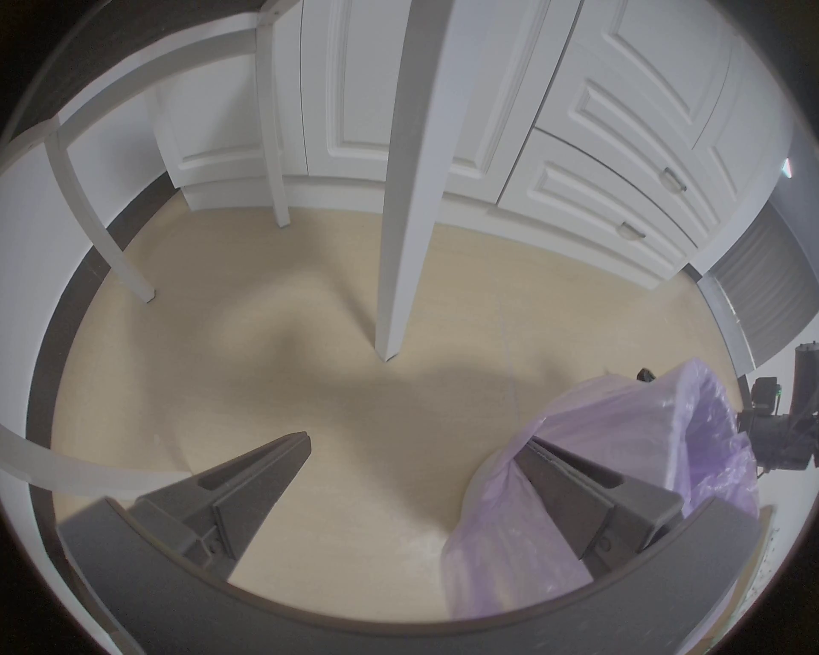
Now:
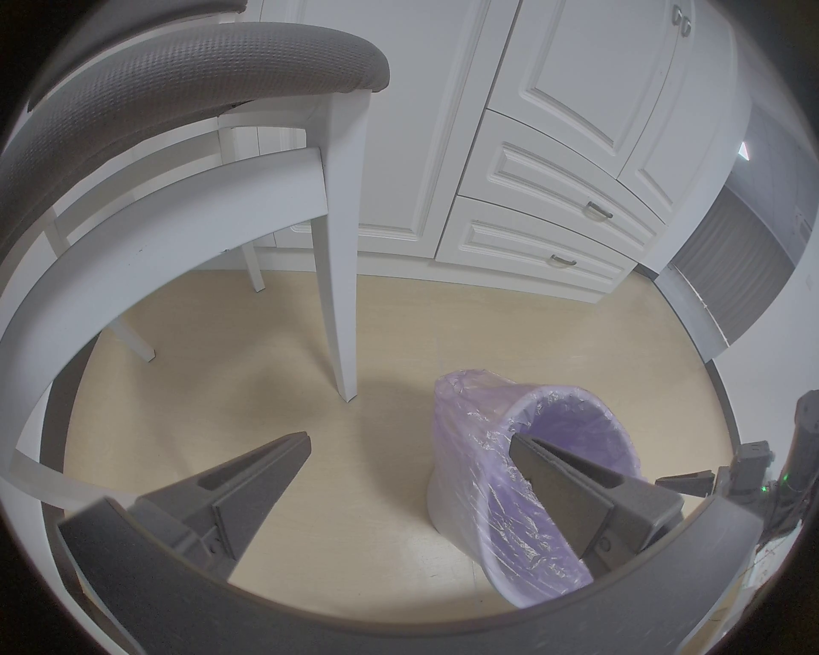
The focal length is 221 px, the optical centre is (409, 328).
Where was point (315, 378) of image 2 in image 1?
[345, 327]
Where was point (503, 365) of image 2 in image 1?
[571, 338]
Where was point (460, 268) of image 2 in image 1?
[522, 221]
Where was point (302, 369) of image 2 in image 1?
[329, 315]
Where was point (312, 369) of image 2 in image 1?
[342, 316]
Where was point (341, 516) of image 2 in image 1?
[365, 515]
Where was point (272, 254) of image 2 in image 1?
[303, 186]
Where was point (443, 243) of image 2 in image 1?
[510, 186]
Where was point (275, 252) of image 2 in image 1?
[306, 183]
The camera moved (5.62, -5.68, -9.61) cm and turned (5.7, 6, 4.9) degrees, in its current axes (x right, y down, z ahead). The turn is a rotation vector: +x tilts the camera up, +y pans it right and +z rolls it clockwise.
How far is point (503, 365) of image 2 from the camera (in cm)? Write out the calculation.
Same point in image 1: (571, 338)
Lens distortion: too large to triangulate
Depth ≈ 51.1 cm
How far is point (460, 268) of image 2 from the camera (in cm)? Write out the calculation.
Same point in image 1: (522, 221)
Lens distortion: too large to triangulate
Depth ≈ 60.4 cm
